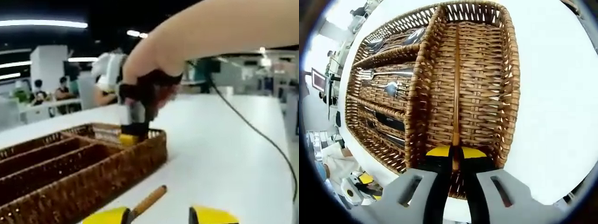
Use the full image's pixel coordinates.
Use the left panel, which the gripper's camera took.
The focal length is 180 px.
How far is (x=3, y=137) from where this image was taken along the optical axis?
0.61 meters

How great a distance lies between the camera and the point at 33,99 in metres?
2.65

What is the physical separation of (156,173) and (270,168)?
0.622ft

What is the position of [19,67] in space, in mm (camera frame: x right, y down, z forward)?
(-3401, -1277, 3864)

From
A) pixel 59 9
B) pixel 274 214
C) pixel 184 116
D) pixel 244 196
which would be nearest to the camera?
pixel 274 214

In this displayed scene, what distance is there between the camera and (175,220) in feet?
0.54

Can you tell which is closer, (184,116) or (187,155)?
(187,155)

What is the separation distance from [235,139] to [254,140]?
48 millimetres

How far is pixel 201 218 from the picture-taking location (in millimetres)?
87

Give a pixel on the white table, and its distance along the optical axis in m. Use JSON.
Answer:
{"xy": [236, 159], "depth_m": 0.293}

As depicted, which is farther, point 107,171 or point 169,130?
point 169,130

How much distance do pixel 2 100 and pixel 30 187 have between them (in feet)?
6.71

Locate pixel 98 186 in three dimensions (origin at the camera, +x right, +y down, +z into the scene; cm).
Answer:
(-6.1, 8.7, 19.9)

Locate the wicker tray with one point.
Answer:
(54, 181)

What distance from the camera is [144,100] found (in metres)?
0.30

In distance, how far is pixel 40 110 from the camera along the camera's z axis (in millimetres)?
2230

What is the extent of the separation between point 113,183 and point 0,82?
507.9 centimetres

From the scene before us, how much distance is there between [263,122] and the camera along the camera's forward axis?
20.86 inches

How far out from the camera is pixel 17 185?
7.33 inches
